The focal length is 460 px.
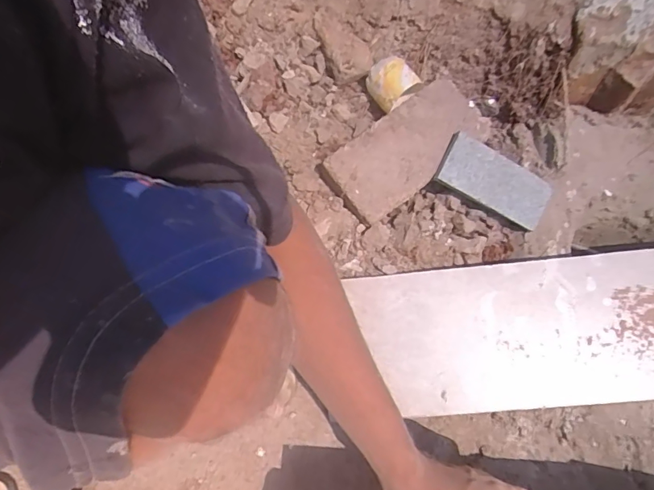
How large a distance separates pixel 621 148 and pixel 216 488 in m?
0.706

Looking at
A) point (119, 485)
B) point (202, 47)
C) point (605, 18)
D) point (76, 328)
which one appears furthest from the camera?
point (605, 18)

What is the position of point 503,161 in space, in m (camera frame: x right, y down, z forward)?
(0.228, -0.108, 0.591)

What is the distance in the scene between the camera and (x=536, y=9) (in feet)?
2.054

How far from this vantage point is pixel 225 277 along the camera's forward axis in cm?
16.4

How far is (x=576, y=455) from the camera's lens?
0.512 m

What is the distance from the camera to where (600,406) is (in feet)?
1.702

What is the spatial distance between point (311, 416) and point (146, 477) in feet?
0.655

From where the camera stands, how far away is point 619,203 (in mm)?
649

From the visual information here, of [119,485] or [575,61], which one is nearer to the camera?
[119,485]

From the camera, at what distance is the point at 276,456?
530 millimetres

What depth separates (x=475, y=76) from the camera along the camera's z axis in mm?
687

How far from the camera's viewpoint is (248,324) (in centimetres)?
16.8

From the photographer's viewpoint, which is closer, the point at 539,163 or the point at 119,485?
the point at 119,485

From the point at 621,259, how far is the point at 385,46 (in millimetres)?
422

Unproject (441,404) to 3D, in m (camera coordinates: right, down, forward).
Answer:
(0.131, 0.183, 0.526)

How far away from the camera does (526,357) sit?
527 mm

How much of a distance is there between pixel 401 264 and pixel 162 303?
0.476 meters

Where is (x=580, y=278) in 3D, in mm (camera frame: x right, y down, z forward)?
(294, 39, 529)

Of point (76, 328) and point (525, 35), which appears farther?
point (525, 35)

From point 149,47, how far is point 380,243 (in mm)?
433

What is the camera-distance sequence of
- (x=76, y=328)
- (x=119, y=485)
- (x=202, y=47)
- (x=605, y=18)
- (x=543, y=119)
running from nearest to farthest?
(x=76, y=328) < (x=202, y=47) < (x=119, y=485) < (x=605, y=18) < (x=543, y=119)

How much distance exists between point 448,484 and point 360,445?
76 mm
